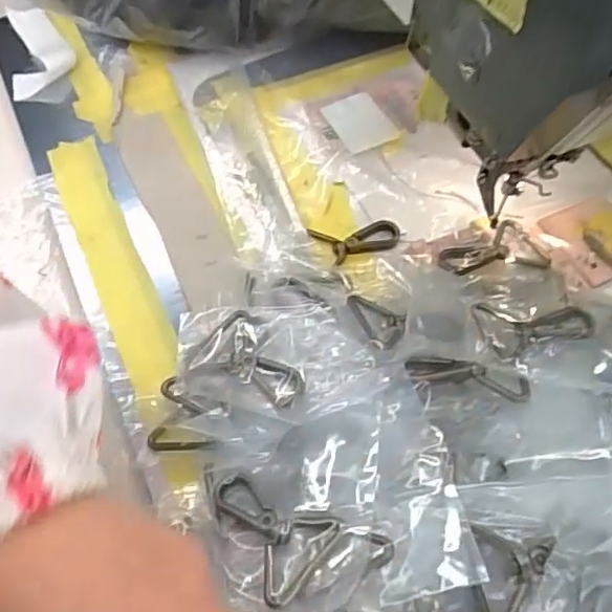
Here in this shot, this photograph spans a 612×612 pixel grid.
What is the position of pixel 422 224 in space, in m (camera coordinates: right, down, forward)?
(0.075, -0.052, 0.399)

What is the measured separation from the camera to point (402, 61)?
1.568ft

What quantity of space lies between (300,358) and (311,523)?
82 mm

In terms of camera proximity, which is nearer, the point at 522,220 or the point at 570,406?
the point at 570,406

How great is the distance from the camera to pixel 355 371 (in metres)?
0.30

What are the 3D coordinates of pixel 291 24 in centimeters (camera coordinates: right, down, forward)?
(-1.1, -21.0, 46.5)

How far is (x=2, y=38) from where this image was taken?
484mm

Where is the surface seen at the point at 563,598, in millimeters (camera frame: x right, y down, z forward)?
(101, 115, 245)

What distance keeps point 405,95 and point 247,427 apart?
0.29m

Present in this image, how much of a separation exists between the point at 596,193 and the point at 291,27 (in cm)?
25.1

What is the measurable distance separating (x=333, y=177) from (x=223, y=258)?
10.0cm

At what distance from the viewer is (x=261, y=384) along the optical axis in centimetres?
31.0

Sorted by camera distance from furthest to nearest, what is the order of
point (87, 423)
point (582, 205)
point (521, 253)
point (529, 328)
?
point (582, 205) > point (521, 253) > point (529, 328) > point (87, 423)

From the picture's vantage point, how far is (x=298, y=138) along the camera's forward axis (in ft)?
1.43

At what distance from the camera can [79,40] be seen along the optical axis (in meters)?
0.50

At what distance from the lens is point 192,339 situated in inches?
13.42

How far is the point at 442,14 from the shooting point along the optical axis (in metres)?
0.30

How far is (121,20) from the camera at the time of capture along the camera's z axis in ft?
1.45

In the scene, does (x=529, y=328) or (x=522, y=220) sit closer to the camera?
(x=529, y=328)

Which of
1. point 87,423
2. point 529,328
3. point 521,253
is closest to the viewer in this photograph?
point 87,423

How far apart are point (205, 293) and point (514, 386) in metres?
0.18

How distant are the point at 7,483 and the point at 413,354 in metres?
0.19
